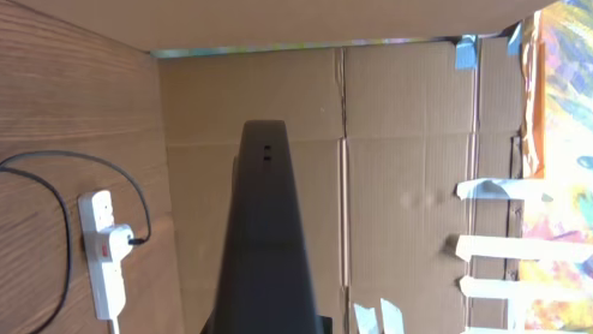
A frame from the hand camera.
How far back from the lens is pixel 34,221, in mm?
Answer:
459 mm.
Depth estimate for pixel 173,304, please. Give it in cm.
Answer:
93.3 cm.
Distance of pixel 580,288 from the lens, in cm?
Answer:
98.0 cm.
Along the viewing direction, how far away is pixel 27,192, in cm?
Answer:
45.0 cm.
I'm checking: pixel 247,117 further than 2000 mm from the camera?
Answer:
Nope.
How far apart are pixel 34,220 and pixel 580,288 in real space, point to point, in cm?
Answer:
116.1 cm.
